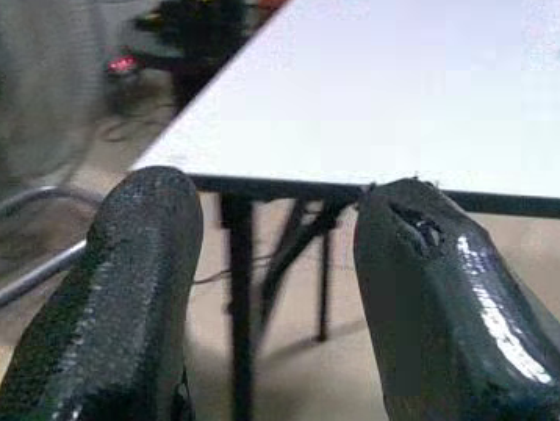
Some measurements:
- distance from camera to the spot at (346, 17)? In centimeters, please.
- 84.4 centimeters.
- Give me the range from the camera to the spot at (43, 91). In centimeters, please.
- 75.1 centimeters.
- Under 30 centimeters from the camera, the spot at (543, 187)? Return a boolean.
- False
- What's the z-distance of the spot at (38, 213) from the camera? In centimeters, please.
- 90.0 centimeters.
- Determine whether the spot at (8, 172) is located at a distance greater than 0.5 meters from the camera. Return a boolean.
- True
